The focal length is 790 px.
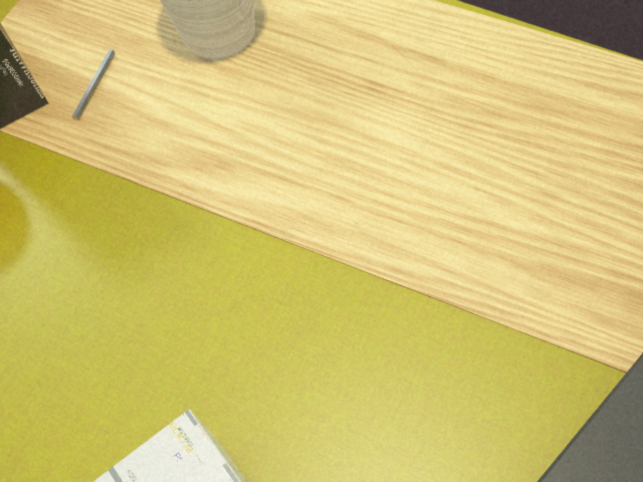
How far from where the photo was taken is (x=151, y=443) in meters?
0.44

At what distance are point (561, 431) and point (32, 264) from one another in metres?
0.38

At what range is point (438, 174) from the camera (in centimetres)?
57.8

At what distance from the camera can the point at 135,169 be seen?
0.60m

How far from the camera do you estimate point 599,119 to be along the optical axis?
1.926ft

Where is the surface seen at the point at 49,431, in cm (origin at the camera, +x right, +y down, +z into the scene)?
(-17.7, 12.4, 51.9)

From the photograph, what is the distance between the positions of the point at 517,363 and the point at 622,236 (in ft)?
0.40

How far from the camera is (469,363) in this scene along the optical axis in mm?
515

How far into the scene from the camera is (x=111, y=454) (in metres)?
0.51

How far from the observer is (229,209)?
580 mm

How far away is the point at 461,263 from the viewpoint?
0.55 m

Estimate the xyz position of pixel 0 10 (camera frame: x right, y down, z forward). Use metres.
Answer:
(-0.277, -0.199, 0.688)

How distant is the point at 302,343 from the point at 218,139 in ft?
0.59

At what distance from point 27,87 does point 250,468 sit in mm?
338

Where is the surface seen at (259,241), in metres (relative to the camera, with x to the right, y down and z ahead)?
(-0.044, 0.000, 0.568)

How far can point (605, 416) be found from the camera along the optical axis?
0.48 metres

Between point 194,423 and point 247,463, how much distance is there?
7.5cm

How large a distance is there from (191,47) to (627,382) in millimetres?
414
